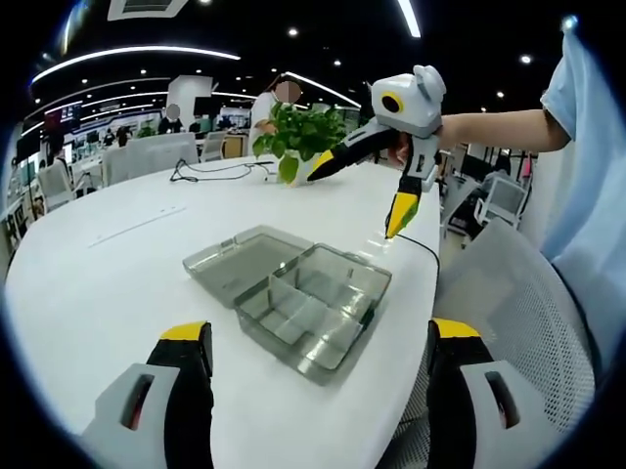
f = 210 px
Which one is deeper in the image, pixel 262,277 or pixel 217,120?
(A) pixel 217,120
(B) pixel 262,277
A

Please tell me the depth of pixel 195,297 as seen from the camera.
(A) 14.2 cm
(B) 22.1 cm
B

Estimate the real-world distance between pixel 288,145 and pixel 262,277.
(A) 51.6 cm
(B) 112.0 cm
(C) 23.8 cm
A

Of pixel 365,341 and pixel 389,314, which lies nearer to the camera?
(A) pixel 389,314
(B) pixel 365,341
B

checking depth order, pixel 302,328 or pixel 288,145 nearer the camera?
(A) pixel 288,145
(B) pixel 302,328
B

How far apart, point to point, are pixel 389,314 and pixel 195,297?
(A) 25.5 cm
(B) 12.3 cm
A

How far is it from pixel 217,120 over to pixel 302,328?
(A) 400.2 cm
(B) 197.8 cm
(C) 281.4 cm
A

